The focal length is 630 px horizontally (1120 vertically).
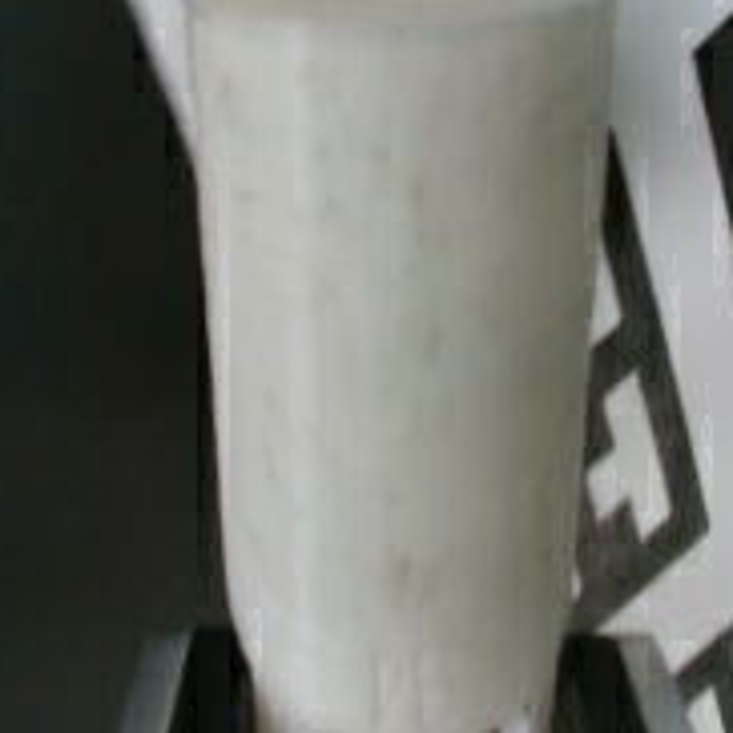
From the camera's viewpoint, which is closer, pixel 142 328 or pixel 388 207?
pixel 388 207

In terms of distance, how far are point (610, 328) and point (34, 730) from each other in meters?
0.113

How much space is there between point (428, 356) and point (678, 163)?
71 millimetres

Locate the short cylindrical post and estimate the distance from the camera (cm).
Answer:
[392,304], 5.4 cm

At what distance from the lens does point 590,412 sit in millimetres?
114

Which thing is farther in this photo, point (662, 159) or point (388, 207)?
point (662, 159)

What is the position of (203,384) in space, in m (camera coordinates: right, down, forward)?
(-0.028, 0.002, 0.109)

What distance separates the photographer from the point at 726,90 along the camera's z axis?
0.341ft

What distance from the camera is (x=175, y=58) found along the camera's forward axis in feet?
0.323

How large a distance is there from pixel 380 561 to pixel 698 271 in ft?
0.251

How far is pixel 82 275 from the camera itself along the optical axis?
104 millimetres

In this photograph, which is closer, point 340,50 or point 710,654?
point 340,50

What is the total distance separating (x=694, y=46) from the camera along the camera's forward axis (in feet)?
0.336

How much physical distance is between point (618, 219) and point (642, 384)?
18mm

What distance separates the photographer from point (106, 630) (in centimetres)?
11.7

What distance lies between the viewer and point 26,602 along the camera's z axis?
115 millimetres

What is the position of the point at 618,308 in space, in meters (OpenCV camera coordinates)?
(0.043, -0.006, 0.110)

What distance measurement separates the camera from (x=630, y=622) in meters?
0.122
